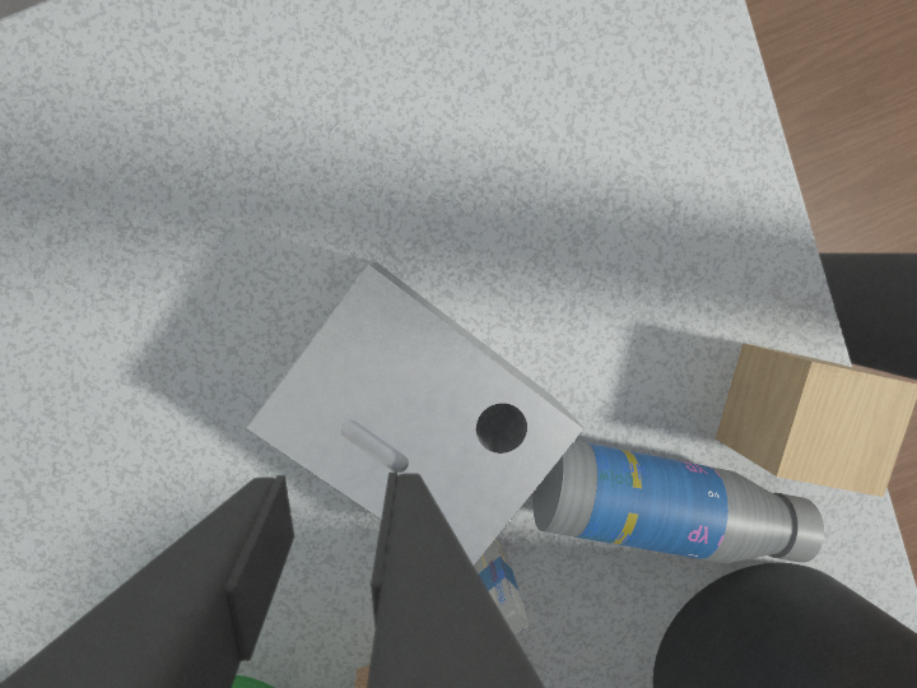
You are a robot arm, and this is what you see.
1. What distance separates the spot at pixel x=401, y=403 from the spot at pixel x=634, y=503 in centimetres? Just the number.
10.9
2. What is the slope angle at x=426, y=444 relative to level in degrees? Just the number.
0
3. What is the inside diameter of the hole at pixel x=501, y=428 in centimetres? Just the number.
2.0
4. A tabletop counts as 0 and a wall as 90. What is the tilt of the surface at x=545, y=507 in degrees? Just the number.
90
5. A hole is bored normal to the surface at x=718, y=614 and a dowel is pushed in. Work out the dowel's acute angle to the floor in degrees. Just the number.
4
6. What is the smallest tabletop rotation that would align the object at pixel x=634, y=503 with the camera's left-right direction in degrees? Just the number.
12
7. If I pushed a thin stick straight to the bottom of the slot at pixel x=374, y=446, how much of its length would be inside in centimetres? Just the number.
0.4
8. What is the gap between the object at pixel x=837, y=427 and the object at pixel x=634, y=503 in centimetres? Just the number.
0.9
